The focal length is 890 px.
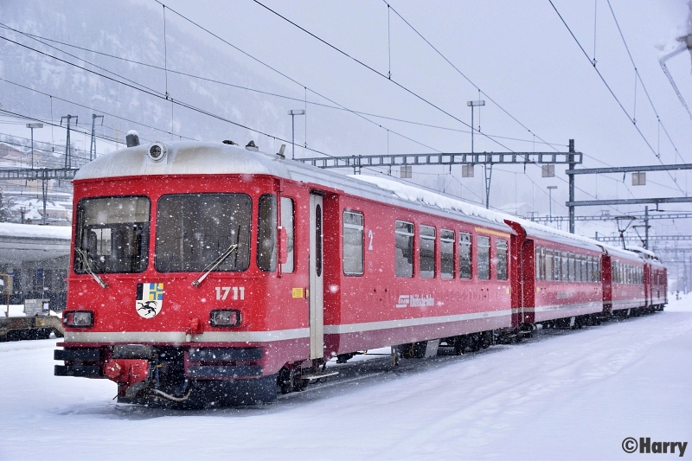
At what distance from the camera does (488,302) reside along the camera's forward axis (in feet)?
62.7

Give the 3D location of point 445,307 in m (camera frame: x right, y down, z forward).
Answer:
(1.81, 1.41, 16.27)

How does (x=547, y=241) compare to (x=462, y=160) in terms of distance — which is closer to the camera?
(x=547, y=241)

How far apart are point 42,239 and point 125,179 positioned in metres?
18.2

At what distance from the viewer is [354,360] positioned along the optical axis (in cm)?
1775

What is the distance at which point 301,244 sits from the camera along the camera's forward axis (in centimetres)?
1107

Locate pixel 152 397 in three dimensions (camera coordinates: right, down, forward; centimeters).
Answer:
(-224, 194, 1031)

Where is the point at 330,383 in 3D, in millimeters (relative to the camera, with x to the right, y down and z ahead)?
(-228, 2306, 13375)

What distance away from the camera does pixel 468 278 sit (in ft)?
57.9

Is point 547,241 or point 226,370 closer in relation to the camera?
point 226,370

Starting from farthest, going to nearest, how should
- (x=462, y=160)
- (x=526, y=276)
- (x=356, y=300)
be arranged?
(x=462, y=160), (x=526, y=276), (x=356, y=300)

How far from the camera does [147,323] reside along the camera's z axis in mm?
10164

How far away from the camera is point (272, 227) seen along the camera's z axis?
10227mm

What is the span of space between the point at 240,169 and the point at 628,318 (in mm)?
33707

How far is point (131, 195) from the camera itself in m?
10.6

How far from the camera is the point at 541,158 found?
37.3 metres

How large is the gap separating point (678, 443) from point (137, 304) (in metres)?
5.95

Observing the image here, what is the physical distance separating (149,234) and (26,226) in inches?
722

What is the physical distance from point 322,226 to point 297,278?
3.82ft

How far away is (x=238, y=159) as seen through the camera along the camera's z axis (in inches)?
407

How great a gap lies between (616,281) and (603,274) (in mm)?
1687

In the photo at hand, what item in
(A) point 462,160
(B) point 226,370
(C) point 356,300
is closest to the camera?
(B) point 226,370

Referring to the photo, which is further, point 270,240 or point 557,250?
point 557,250
